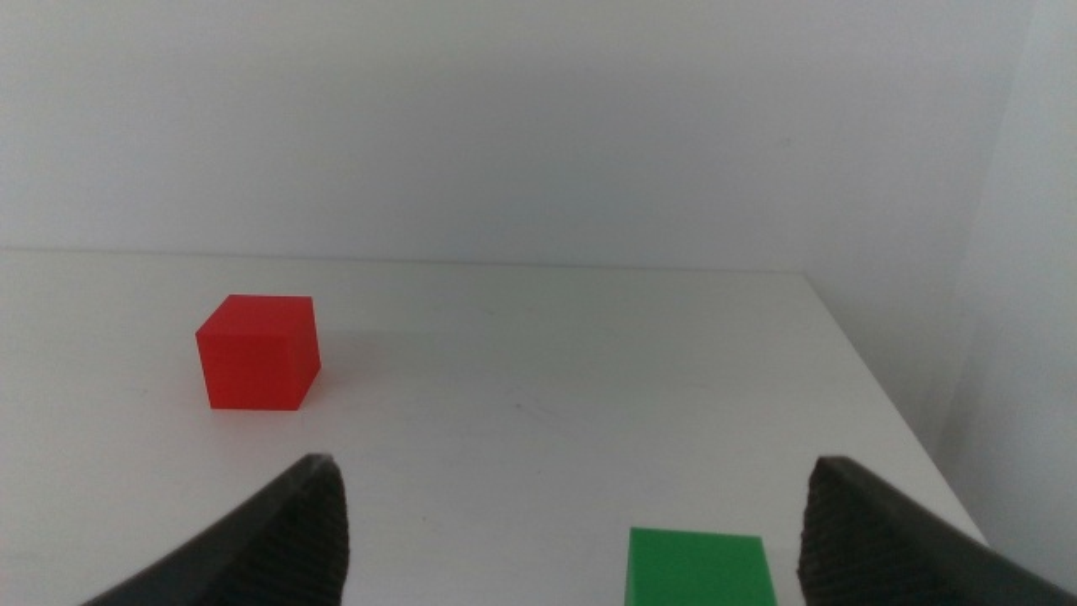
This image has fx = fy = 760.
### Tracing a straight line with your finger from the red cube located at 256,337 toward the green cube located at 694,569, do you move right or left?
right

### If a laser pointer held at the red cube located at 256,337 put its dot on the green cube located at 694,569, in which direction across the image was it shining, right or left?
right

